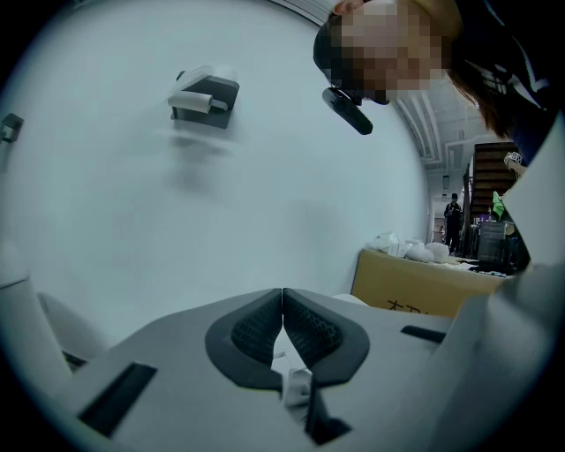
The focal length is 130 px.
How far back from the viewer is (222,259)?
1.195ft

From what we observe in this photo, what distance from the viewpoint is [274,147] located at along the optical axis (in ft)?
1.341

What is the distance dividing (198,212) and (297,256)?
35.7 cm

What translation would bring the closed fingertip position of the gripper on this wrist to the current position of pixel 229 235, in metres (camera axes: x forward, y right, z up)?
(0.260, -0.159, 0.020)

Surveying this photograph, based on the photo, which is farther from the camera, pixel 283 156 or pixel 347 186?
pixel 347 186

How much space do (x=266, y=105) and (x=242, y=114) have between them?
0.101m

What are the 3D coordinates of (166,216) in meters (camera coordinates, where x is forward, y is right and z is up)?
(0.287, -0.306, 0.018)

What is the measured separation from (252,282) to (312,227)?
0.296m

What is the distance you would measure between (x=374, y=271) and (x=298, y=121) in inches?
30.44

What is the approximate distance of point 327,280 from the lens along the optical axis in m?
0.577

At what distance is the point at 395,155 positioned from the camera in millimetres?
881

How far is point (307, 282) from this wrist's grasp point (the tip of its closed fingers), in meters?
0.461

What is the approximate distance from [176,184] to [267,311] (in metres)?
0.383

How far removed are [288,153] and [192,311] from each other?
0.481 meters

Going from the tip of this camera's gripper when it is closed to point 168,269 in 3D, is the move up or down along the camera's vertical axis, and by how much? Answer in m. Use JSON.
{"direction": "down", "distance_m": 0.073}

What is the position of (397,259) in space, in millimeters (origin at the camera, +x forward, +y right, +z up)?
(479, 518, -164)

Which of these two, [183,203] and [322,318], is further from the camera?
[183,203]

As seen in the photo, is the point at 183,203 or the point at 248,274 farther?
the point at 248,274

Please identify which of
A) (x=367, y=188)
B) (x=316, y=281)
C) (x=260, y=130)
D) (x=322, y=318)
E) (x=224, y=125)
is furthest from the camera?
(x=367, y=188)

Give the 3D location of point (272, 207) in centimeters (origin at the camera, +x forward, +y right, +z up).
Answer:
(42.3, -3.2, 5.1)

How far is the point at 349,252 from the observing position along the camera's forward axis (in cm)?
62.9

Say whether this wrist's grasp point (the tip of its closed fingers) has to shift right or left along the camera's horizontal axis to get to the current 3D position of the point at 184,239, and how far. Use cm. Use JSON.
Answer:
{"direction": "left", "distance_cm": 27.4}

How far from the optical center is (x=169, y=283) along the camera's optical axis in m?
0.290

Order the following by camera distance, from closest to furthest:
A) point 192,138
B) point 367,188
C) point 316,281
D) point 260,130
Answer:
point 192,138
point 260,130
point 316,281
point 367,188

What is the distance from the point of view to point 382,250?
62.2cm

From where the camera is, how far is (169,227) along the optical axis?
0.959 feet

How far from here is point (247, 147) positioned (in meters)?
0.370
